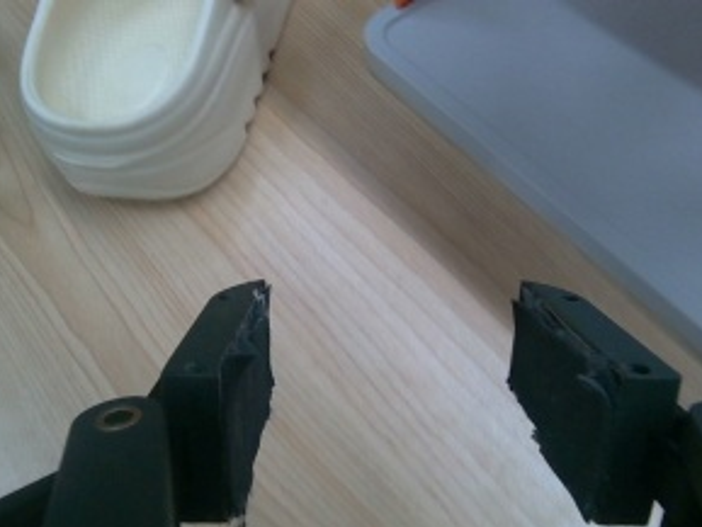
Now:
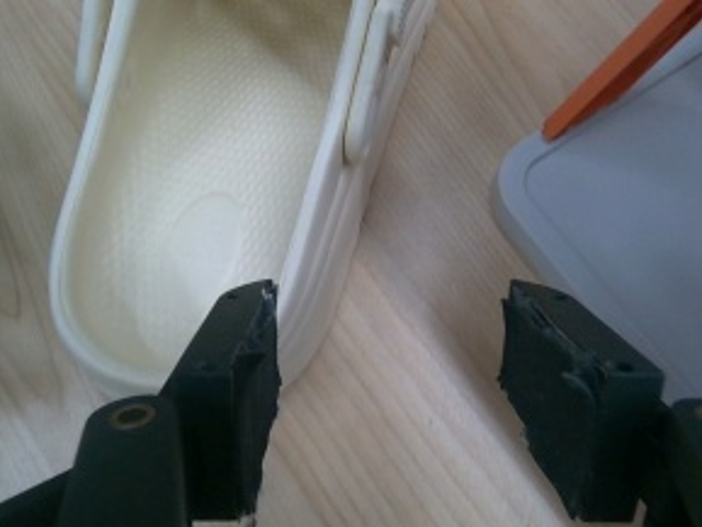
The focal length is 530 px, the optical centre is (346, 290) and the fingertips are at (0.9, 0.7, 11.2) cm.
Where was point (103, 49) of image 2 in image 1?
out of view
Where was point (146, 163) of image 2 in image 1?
[94, 28]
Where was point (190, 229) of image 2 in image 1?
[128, 62]
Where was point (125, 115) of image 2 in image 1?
out of view
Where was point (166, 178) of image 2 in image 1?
[110, 38]
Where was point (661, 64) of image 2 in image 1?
out of view
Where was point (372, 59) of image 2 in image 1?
out of view
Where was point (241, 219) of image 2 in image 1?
[166, 56]
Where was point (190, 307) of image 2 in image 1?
[128, 107]
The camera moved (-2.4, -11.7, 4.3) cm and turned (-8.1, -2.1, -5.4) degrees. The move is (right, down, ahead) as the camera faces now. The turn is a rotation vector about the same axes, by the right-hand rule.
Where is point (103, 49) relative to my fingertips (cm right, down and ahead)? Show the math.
In image 1: out of view, so can't triangulate
Depth ≈ 16.1 cm
Right of the camera = (x - centre x) × depth / focal length = (103 - 346) × 16.1 / 530 = -7.4 cm
Down from the camera = (y - centre y) × depth / focal length = (49 - 290) × 16.1 / 530 = -7.3 cm
From the fingertips = (right, down, depth) - fingertips = (-7.4, -7.3, 16.1) - (0.9, 0.7, 11.2) = (-8.3, -8.0, 4.9) cm
Would the fingertips close on that exact spot? no
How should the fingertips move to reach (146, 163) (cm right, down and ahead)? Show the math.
In image 1: (94, 28)
Lens distortion: small
Without the rotation = (94, 28) rotated by (8.1, 2.1, 5.4) degrees = (127, -92)
Shift in y = -92 - 163 = -255 px
Pixels from centre = -92 - 290 = -382 px
Depth = (focal length × move down - pixels from centre × move ahead) / shift = (530 × (-11.7) - (-382) × 4.3) / (-255) = (-6201 - (-1642.6)) / (-255) = -4558.4 / (-255) = 17.9 cm
Right of the camera = (x - centre x) × depth / focal length = (146 - 346) × 17.9 / 530 = -6.8 cm
Down from the camera = (y - centre y) × depth / focal length = (163 - 290) × 17.9 / 530 = -4.3 cm
From the fingertips = (right, down, depth) - fingertips = (-6.8, -4.3, 17.9) - (0.9, 0.7, 11.2) = (-7.7, -5.0, 6.7) cm
Would the fingertips close on that exact spot? no
